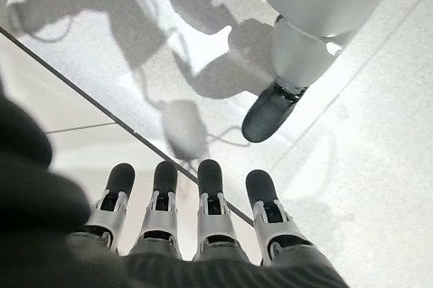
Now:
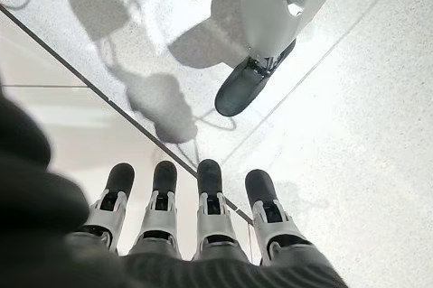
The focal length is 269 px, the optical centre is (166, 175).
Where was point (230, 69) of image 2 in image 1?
[255, 96]
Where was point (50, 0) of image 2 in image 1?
[75, 42]
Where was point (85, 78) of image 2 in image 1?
[110, 113]
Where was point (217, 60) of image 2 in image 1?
[241, 87]
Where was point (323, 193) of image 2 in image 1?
[364, 218]
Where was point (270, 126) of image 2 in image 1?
[301, 150]
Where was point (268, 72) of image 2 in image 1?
[297, 97]
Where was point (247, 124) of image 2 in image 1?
[277, 149]
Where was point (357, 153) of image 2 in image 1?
[398, 174]
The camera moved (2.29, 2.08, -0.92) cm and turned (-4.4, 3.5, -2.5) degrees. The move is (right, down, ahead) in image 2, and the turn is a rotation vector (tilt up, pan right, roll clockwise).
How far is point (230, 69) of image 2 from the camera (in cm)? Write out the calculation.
In image 1: (255, 96)
Lens distortion: small
With the camera's turn undone = (255, 96) rotated by (4.4, -3.5, 2.5) degrees = (243, 78)
Parallax in x = 243 - 230 = 13 px
Pixels from centre = 243 - 166 = 77 px
Depth = (focal length · move right - pixels from centre · move ahead) / parallax = (269 · 2.29 - 77 · (-0.92)) / 13 = (616.01 - (-70.84)) / 13 = 686.85 / 13 = 52.8 cm
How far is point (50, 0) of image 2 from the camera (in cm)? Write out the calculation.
In image 1: (75, 42)
Lens distortion: small
With the camera's turn undone = (75, 42) rotated by (4.4, -3.5, 2.5) degrees = (59, 7)
Parallax in x = 59 - 50 = 9 px, too small to triangulate
Depth by eye ≈ 55.2 cm
